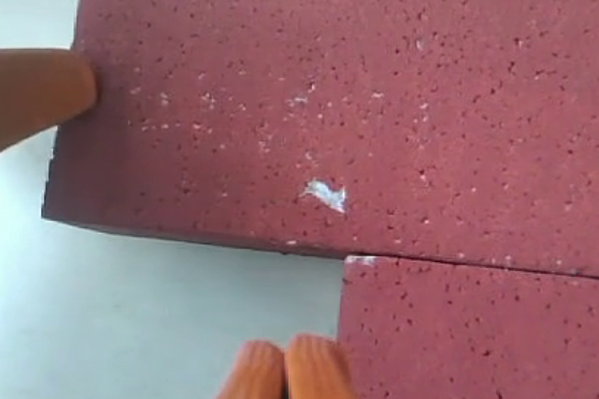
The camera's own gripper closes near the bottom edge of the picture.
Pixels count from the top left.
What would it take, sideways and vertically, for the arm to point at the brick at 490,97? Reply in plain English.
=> Correction is 0.073 m right and 0.016 m up.
